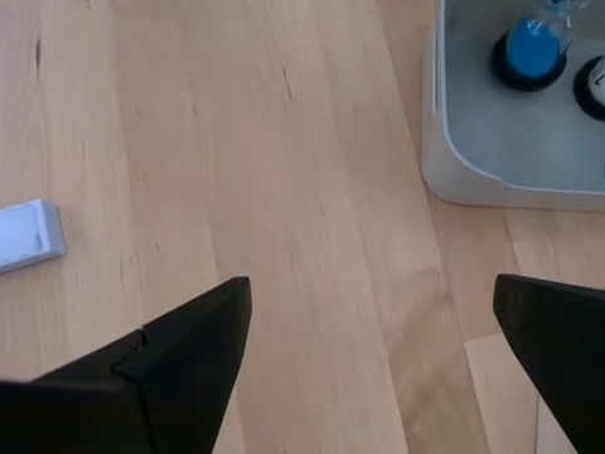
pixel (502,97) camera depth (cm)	26.9
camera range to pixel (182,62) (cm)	29.1
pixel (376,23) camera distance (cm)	28.7
